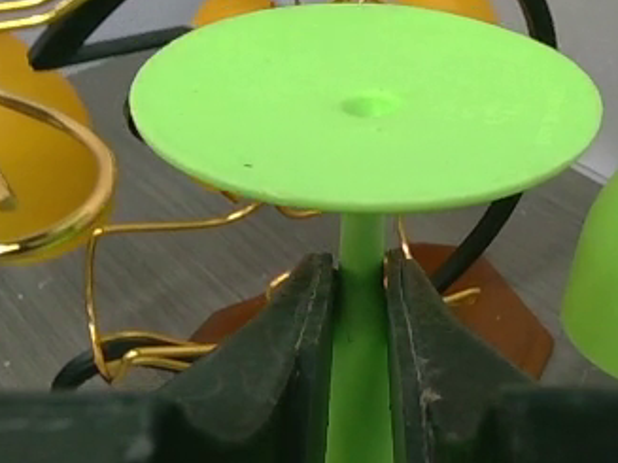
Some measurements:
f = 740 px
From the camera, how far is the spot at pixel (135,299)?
Around 51.0 cm
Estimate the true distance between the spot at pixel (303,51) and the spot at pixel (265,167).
Around 4.0 cm
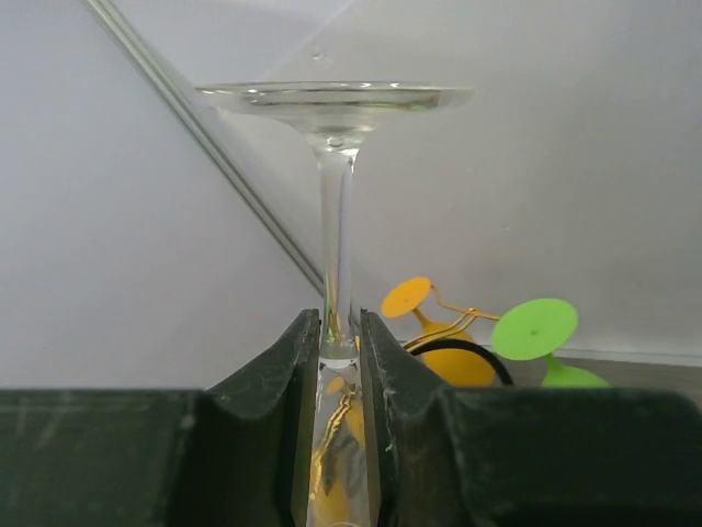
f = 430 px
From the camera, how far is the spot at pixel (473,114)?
Around 51.3 cm
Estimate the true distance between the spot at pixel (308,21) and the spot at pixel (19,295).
Around 59.2 cm
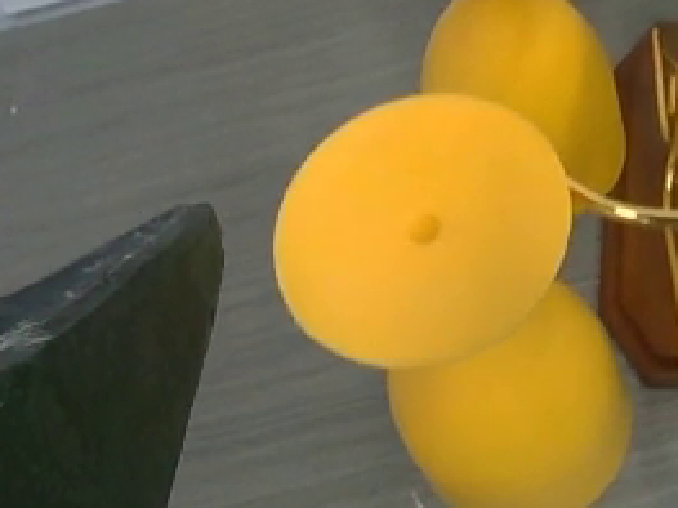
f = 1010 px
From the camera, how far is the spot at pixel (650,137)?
Around 53.0 cm
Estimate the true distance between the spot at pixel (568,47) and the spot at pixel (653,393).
Around 20.6 cm
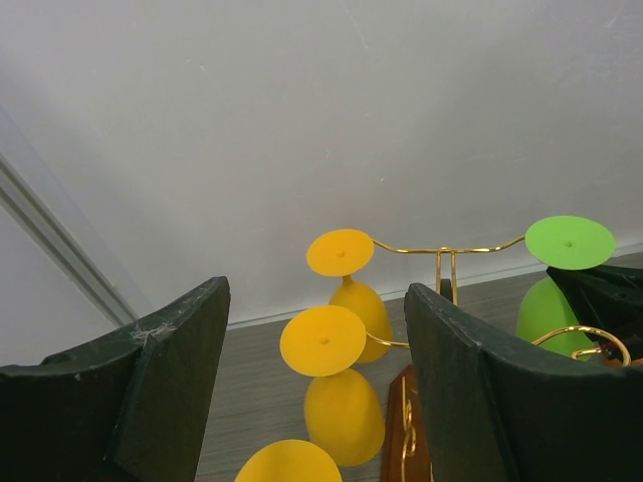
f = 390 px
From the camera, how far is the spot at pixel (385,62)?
Around 46.2 cm
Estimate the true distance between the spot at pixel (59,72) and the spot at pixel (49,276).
Around 29.4 cm
